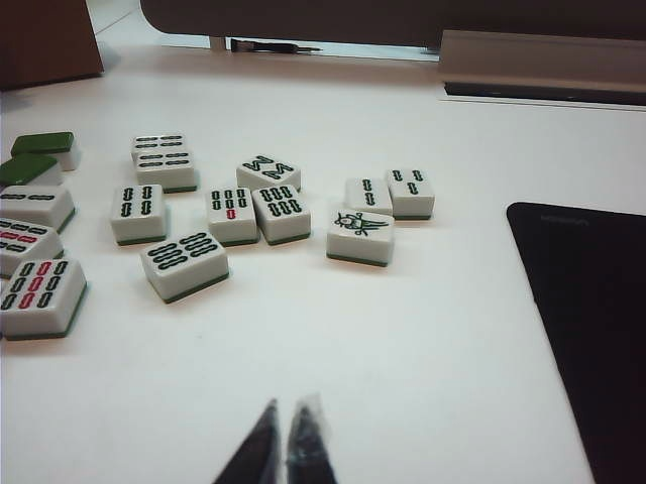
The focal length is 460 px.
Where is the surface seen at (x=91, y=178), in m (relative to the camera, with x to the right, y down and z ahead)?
(-0.204, -0.055, 0.391)

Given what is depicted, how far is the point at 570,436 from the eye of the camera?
0.22 m

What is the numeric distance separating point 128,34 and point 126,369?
0.68 metres

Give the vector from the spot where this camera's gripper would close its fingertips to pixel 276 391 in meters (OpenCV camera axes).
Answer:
(-0.019, 0.039, 0.141)

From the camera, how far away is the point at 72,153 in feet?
1.30

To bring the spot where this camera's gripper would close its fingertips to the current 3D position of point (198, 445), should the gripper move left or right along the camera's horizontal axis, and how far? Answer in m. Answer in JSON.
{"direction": "left", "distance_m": 0.052}

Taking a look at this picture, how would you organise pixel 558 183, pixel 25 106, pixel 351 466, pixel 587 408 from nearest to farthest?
pixel 351 466, pixel 587 408, pixel 558 183, pixel 25 106

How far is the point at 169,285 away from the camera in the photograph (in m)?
0.27

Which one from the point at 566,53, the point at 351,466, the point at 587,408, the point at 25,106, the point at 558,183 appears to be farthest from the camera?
the point at 566,53

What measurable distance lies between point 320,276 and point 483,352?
111mm

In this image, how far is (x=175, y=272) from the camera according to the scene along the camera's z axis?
27.3 cm

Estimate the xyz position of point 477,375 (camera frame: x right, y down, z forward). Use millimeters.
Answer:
(79, 72, 249)

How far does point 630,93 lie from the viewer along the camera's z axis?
62.1 cm

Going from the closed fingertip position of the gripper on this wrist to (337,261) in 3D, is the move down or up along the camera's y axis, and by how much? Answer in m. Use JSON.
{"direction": "up", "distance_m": 0.025}

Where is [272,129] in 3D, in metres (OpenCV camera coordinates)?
(-0.063, -0.120, 0.485)

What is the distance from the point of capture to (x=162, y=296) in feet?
0.91

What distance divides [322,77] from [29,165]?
37.9 centimetres

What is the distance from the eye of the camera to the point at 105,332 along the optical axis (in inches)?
10.30

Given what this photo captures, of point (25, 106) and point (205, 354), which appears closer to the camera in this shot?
point (205, 354)

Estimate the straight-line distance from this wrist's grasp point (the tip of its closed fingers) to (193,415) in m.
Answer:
0.15

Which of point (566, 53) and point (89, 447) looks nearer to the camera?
point (89, 447)

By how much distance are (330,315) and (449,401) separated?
0.08 meters

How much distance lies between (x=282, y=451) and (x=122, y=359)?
10.2cm

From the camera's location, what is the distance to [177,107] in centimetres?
51.8

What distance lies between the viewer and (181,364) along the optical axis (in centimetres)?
24.7

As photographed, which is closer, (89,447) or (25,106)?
(89,447)

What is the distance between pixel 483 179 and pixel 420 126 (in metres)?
0.12
